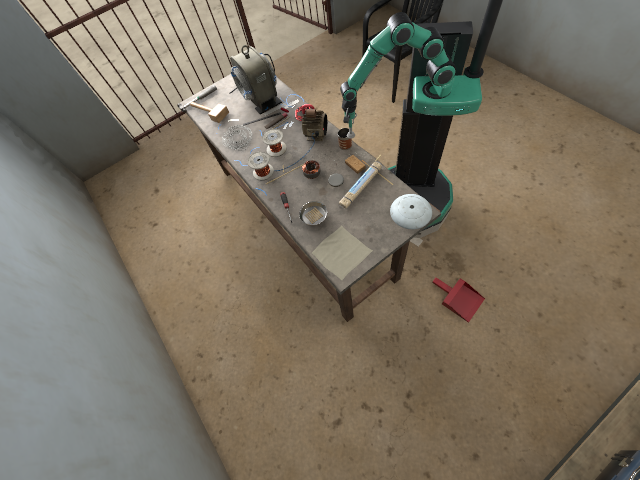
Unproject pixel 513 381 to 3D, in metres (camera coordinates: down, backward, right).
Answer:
(0.843, -1.997, 1.153)

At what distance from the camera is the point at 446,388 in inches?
79.63

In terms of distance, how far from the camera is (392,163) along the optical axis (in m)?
2.87

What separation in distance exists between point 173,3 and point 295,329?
490.6 centimetres

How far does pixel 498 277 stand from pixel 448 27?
158.7cm

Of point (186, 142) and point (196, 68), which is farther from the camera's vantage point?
point (196, 68)

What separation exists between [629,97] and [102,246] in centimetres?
423.1

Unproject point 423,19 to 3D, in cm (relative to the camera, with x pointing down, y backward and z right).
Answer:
(-177.2, -269.4, 83.2)

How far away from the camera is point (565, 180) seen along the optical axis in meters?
2.59

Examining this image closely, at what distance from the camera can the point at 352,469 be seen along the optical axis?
188.9 centimetres

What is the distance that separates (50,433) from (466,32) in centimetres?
218.3

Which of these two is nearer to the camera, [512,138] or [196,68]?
[512,138]

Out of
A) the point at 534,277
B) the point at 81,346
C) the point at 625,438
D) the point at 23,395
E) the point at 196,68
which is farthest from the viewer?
the point at 196,68

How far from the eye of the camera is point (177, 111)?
11.629 feet

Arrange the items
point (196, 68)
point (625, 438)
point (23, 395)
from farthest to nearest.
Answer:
1. point (196, 68)
2. point (625, 438)
3. point (23, 395)

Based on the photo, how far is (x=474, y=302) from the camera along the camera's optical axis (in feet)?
7.34

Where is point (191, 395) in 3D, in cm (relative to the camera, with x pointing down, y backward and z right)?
(101.1, -218.0, -83.6)

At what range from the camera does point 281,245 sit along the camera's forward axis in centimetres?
262.6

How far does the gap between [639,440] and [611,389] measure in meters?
0.36

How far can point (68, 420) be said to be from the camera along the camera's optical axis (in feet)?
3.82

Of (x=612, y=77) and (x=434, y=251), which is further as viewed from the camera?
(x=612, y=77)

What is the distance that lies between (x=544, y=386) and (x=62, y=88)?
395.5 cm

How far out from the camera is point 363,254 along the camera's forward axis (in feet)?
5.48
